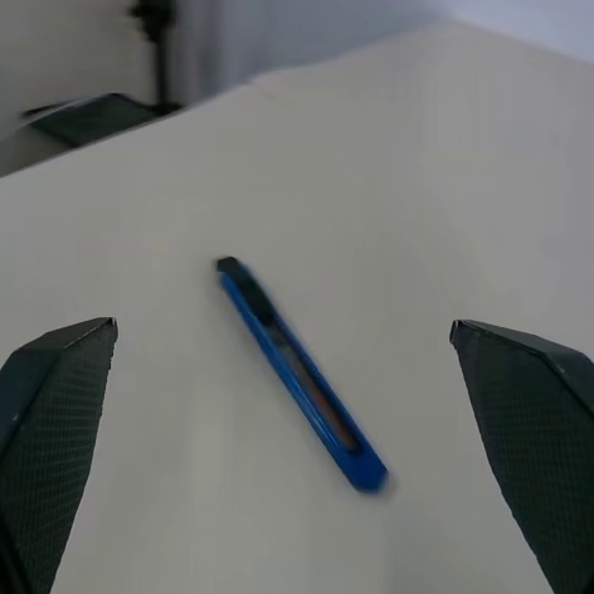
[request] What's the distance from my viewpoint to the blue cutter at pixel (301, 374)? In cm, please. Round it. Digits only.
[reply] 20
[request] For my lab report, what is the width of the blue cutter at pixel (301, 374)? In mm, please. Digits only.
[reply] 14
